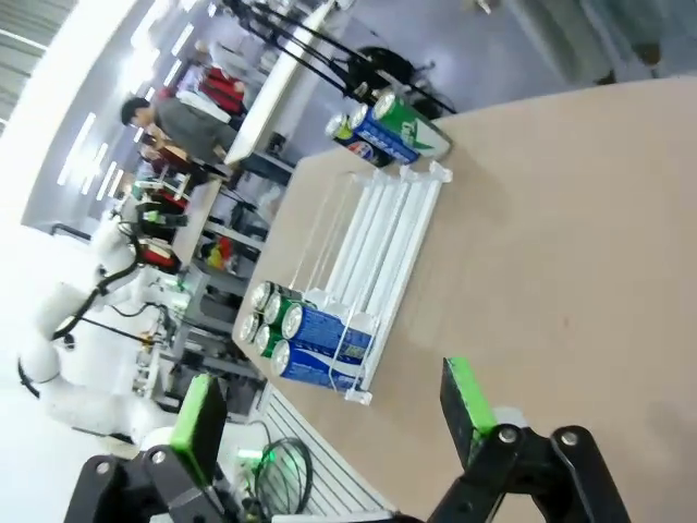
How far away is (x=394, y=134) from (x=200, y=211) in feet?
7.21

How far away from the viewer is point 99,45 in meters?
3.09

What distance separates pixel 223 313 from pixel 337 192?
2.29 meters

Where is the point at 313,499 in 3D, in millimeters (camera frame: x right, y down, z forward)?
(-81, 522, 800)

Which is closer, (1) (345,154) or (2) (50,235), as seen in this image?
(1) (345,154)

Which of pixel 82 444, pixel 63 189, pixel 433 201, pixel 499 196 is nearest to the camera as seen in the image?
pixel 499 196

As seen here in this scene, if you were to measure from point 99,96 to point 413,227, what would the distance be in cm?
438.3

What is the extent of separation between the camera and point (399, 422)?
50.3cm

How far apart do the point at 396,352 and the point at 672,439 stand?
1.264ft

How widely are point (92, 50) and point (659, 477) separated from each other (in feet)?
15.68

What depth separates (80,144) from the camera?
11.390 ft

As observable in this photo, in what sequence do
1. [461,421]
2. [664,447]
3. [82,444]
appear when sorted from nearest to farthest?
[461,421] < [664,447] < [82,444]

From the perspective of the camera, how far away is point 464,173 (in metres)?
0.57

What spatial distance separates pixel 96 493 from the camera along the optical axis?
73 millimetres

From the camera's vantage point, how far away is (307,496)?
81.9cm

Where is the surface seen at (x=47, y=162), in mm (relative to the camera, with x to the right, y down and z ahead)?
(-3154, -1128, 3184)

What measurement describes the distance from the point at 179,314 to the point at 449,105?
223.4cm

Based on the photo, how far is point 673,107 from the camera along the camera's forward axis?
1.002 feet

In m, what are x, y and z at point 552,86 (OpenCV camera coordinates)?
(0.948, -0.855, 1.535)

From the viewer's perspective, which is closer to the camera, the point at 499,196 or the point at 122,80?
the point at 499,196

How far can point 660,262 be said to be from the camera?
29.3cm

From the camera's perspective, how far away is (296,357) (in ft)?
1.71
